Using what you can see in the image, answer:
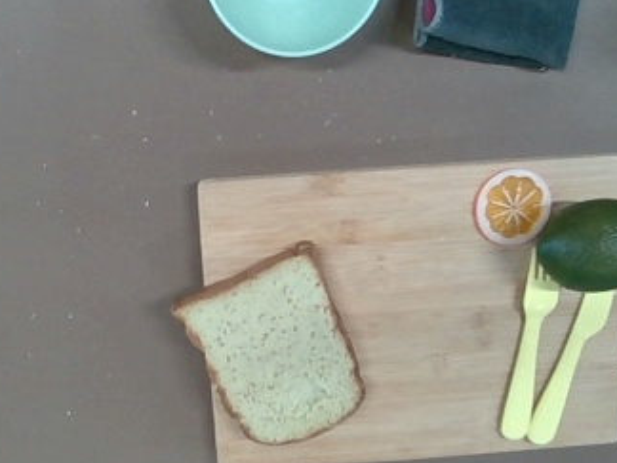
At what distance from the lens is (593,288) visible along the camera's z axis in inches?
21.36

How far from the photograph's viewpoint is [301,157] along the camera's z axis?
0.556 meters

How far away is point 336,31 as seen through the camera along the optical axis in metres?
0.492

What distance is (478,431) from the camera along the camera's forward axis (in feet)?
2.012

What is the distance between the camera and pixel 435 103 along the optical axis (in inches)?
22.02

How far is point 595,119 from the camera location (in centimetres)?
57.8

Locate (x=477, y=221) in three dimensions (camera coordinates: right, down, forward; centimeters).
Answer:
(12.4, -0.7, 56.8)

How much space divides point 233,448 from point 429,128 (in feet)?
0.966

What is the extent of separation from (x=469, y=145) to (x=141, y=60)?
25.1 cm

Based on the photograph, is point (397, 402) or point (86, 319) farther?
point (397, 402)

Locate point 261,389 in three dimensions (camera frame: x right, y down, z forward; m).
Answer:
(-0.036, 0.120, 0.561)

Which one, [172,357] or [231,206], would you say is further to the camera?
[172,357]

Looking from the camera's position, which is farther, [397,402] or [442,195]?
[397,402]

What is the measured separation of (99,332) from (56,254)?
71mm

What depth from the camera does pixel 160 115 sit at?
53.4 cm

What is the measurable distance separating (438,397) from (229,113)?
0.278 metres

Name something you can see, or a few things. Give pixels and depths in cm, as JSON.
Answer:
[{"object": "cutting board", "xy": [427, 225], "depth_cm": 56.6}]

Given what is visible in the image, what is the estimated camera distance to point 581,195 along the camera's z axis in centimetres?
57.6
